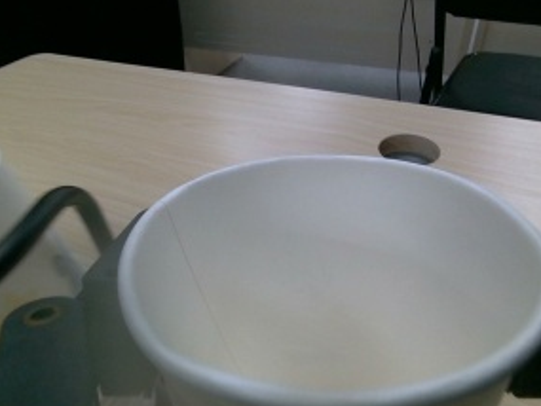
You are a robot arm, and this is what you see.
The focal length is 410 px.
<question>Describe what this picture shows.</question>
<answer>A white paper cup is seen up close on a light wood-grain table with a round hole in it, with part of a dark chair behind and gripper-like parts at the left edge.</answer>
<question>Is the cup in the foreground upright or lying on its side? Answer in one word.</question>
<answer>Upright</answer>
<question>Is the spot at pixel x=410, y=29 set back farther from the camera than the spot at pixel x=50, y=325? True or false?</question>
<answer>true</answer>
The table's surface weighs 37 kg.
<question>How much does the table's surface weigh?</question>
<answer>The table's surface weighs 37 kg.</answer>
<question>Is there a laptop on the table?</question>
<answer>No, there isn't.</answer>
